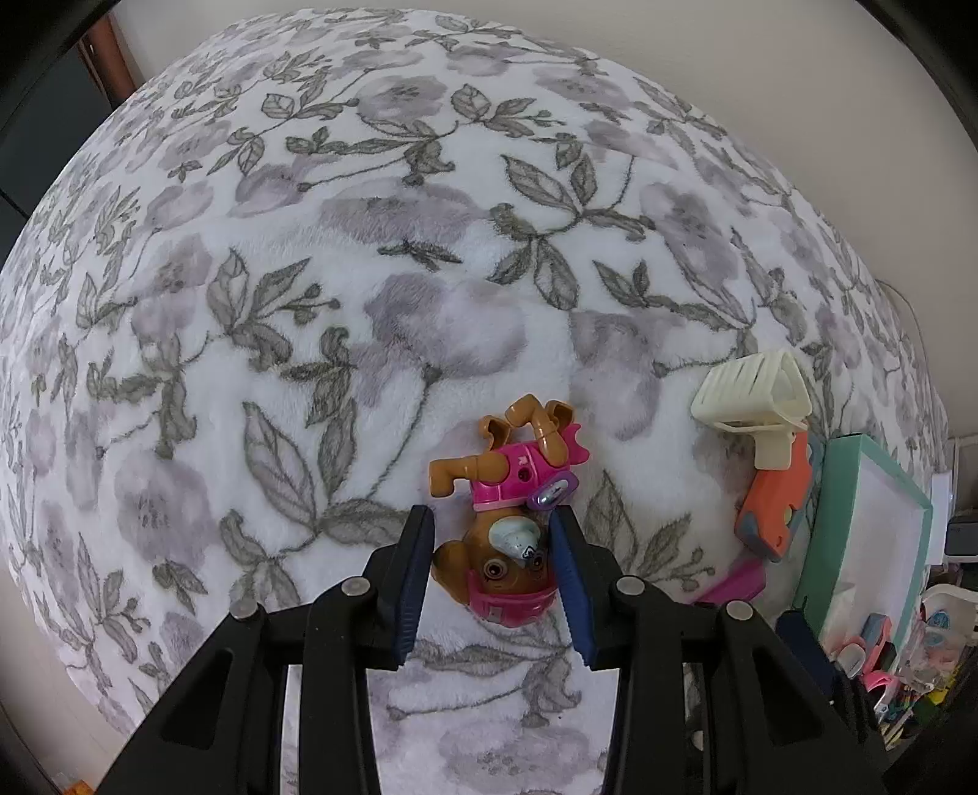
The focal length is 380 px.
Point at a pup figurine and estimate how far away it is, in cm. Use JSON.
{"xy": [497, 570], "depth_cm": 11.0}
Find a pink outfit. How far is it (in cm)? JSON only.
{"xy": [527, 479], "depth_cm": 12.6}
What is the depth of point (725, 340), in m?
0.17
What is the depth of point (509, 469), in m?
0.12
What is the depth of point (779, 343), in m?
0.18
